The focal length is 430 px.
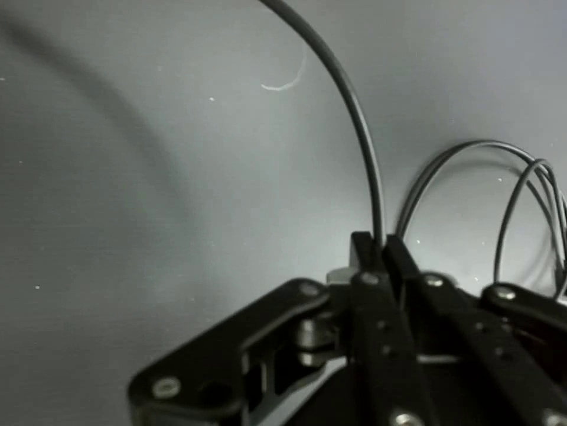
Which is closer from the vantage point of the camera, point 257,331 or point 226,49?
point 257,331

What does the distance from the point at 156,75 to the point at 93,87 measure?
0.035 m

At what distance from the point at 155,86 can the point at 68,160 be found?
0.213ft

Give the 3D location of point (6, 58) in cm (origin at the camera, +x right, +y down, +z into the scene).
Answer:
(-14.7, -8.2, 23.7)

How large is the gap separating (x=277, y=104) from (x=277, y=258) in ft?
0.334

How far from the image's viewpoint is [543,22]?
14.43 inches

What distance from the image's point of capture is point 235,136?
0.278m

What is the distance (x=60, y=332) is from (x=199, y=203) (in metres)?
0.105

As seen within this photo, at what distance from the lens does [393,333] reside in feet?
0.310

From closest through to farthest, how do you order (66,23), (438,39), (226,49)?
(66,23)
(226,49)
(438,39)

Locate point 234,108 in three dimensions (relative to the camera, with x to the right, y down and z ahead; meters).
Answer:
(-0.031, -0.066, 0.278)

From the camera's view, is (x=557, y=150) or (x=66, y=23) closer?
(x=66, y=23)

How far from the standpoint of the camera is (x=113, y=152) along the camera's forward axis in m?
0.255

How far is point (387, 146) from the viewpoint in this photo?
1.035 feet

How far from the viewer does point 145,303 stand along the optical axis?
0.261 m

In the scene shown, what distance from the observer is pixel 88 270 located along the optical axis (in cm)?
25.1

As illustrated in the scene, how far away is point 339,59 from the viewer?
302mm

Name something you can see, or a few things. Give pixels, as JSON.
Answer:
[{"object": "cable", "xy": [354, 112]}]
